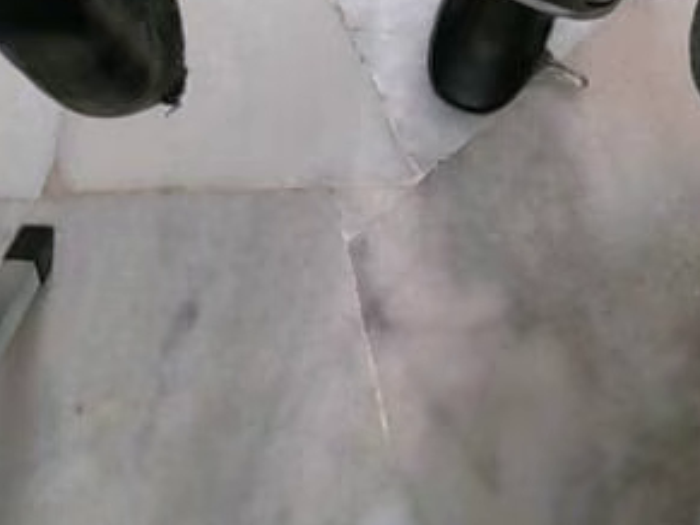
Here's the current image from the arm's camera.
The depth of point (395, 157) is 62cm.
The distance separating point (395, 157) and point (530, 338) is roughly 15cm.
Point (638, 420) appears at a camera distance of 62cm.
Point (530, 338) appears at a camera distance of 62cm.
